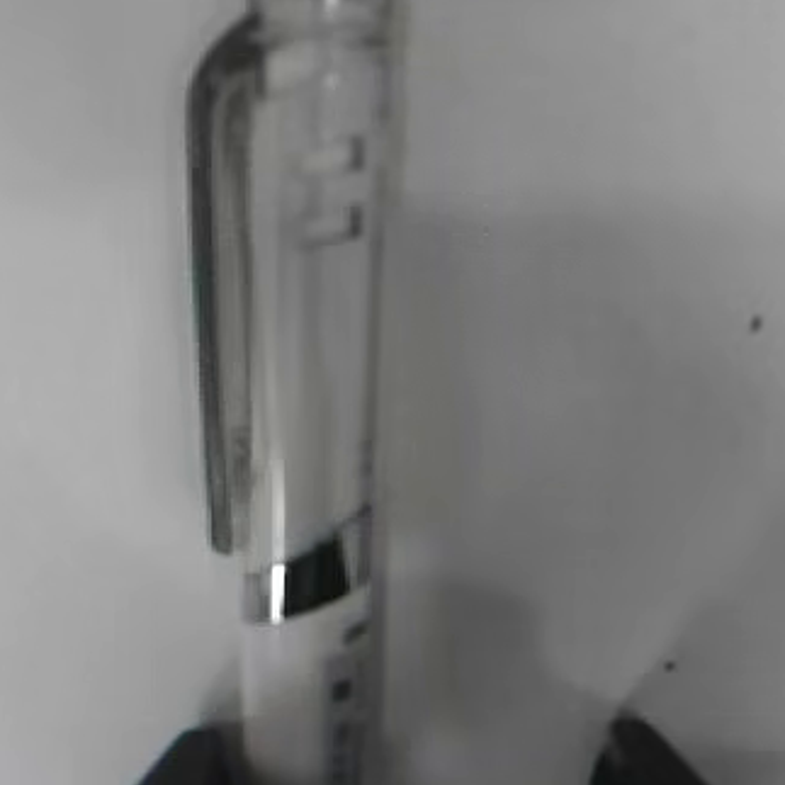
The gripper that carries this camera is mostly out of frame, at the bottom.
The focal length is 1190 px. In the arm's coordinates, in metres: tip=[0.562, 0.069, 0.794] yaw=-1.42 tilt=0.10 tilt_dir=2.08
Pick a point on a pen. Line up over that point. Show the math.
Pen: pixel (307, 584)
Spot straight below the gripper: (404, 759)
Gap right in the picture ≈ -0.008 m
Gap up in the picture ≈ 0.026 m
Picture right, in the arm's axes = (cos(yaw), sin(yaw)) = (cos(-1.42), sin(-1.42)) = (0.150, -0.989)
Picture up, in the arm's axes = (-sin(yaw), cos(yaw)) = (0.989, 0.150)
Move = gap right × picture right + gap up × picture up = -0.008 × (0.150, -0.989) + 0.026 × (0.989, 0.150) = (0.025, 0.012) m
Target = tip + move = (0.562, 0.069) + (0.025, 0.012) = (0.587, 0.081) m
Length of the move = √(0.025² + 0.012²) = 0.028 m
Lined up before moving (within 0.02 m)? 0.028 ≥ 0.02, so no
